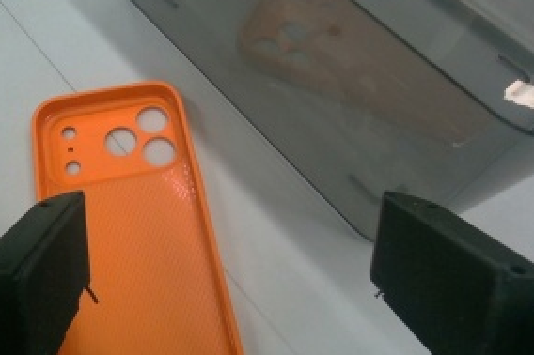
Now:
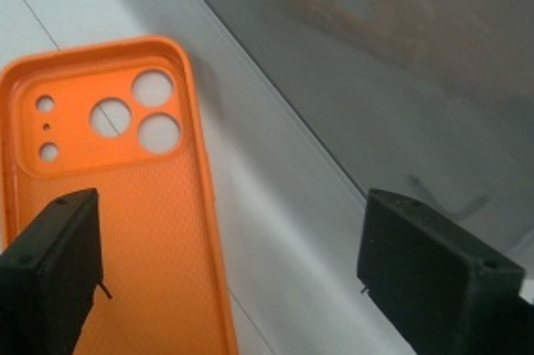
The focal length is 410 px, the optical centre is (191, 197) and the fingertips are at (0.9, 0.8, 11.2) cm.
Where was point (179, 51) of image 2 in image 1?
[173, 92]
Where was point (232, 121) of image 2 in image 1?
[215, 143]
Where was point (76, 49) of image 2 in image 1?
[93, 91]
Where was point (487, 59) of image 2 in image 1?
[400, 98]
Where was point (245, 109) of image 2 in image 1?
[224, 134]
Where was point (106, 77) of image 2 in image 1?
[116, 113]
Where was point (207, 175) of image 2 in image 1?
[200, 183]
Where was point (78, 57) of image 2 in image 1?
[94, 97]
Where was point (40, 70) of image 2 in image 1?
[66, 107]
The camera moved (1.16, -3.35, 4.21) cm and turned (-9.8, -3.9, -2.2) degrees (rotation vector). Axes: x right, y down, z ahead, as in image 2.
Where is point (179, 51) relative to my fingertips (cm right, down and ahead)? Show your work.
Match in image 1: (173, 92)
Lens distortion: small
Without the rotation = (173, 92) rotated by (9.8, 3.9, 2.2) degrees = (206, 13)
Parallax in y = 13 - 51 = -38 px
Pixels from centre = 13 - 197 = -184 px
Depth = (focal length × move down - pixels from centre × move ahead) / parallax = (410 × (-3.35) - (-184) × 4.21) / (-38) = (-1373.5 - (-774.64)) / (-38) = -598.86 / (-38) = 15.8 cm
Right of the camera = (x - centre x) × depth / focal length = (179 - 191) × 15.8 / 410 = -0.5 cm
Down from the camera = (y - centre y) × depth / focal length = (51 - 197) × 15.8 / 410 = -5.6 cm
From the fingertips = (right, down, depth) - fingertips = (-0.5, -5.6, 15.8) - (0.9, 0.8, 11.2) = (-1.4, -6.4, 4.6) cm
Would closing now pinch that exact spot? no
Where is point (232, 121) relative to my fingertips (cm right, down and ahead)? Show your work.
Match in image 1: (215, 143)
Lens distortion: small
Without the rotation = (215, 143) rotated by (9.8, 3.9, 2.2) degrees = (248, 70)
Parallax in y = 70 - 121 = -51 px
Pixels from centre = 70 - 197 = -127 px
Depth = (focal length × move down - pixels from centre × move ahead) / parallax = (410 × (-3.35) - (-127) × 4.21) / (-51) = (-1373.5 - (-534.67)) / (-51) = -838.83 / (-51) = 16.4 cm
Right of the camera = (x - centre x) × depth / focal length = (232 - 191) × 16.4 / 410 = 1.6 cm
Down from the camera = (y - centre y) × depth / focal length = (121 - 197) × 16.4 / 410 = -3.0 cm
From the fingertips = (right, down, depth) - fingertips = (1.6, -3.0, 16.4) - (0.9, 0.8, 11.2) = (0.7, -3.8, 5.2) cm
Would closing now pinch that exact spot? no
